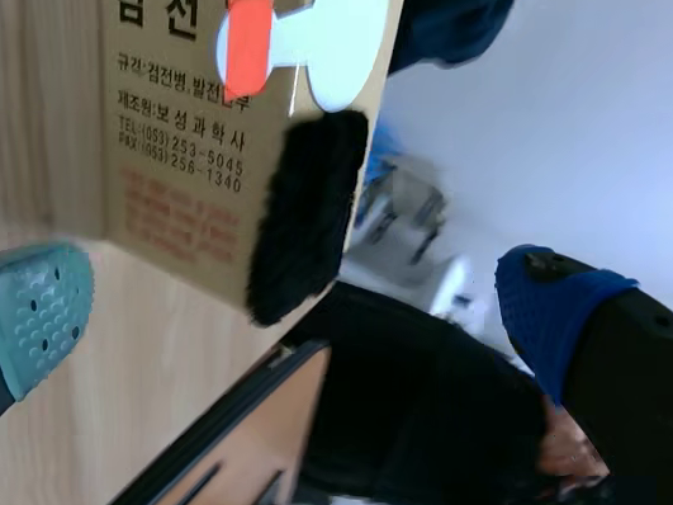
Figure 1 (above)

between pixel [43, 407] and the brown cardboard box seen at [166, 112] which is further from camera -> pixel [43, 407]
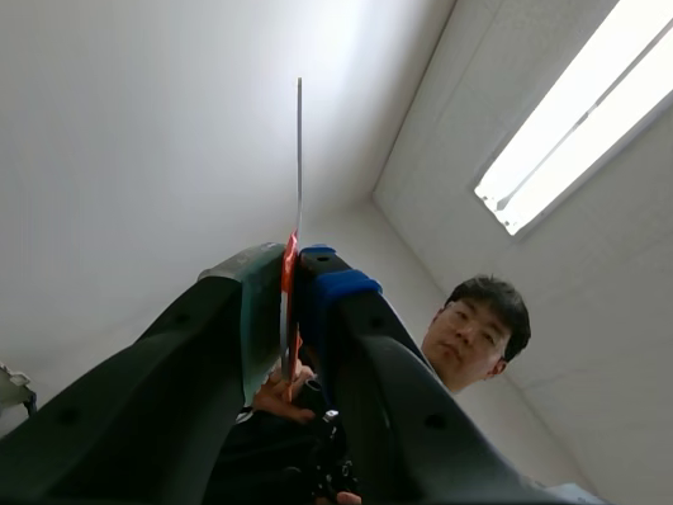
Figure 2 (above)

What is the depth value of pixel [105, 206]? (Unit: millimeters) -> 1511
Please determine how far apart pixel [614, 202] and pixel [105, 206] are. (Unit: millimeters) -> 1551
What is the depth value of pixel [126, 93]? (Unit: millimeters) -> 1211
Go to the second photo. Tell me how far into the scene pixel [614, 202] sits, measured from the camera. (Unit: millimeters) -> 1491
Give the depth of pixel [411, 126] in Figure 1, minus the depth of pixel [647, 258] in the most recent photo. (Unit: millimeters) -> 287
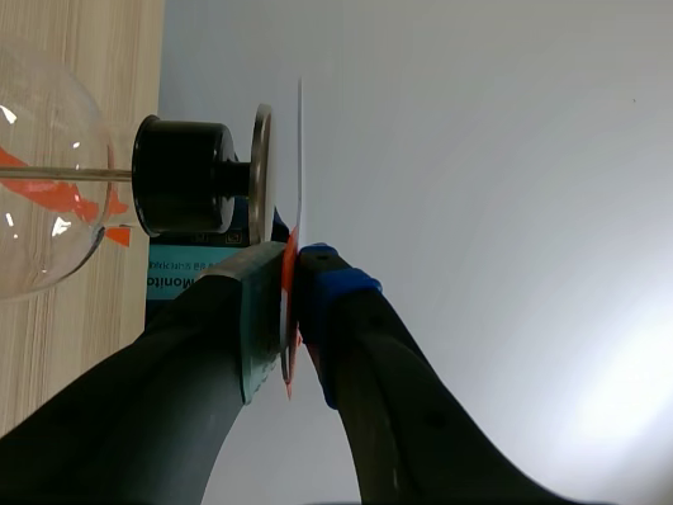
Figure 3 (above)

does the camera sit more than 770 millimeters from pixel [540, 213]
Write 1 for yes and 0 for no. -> 1
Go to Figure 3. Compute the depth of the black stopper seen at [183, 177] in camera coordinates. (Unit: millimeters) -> 150
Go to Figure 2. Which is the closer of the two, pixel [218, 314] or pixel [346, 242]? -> pixel [218, 314]
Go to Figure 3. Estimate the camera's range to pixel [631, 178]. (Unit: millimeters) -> 1082
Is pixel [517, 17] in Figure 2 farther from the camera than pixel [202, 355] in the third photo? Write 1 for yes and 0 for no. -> 1
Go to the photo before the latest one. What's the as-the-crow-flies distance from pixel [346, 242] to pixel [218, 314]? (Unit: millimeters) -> 2500
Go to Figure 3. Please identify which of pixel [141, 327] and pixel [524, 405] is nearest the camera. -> pixel [141, 327]
